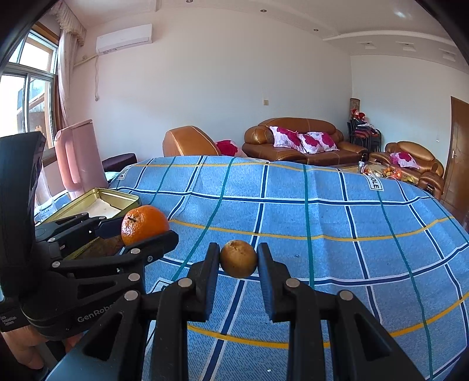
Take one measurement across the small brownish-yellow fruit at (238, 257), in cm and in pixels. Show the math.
Real size: about 2.5 cm
Edge pixels: (238, 239), (238, 278)
Size in the image = 278 - 239 = 39 px
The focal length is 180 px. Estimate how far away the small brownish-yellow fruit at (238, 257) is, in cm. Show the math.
Depth = focal length * real size / size in the image = 180 * 2.5 / 39 = 11.5 cm
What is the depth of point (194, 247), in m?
0.240
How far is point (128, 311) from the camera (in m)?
0.052
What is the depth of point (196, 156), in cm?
40.8
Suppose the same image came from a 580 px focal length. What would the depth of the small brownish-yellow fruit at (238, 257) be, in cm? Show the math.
Depth = focal length * real size / size in the image = 580 * 2.5 / 39 = 37.2 cm
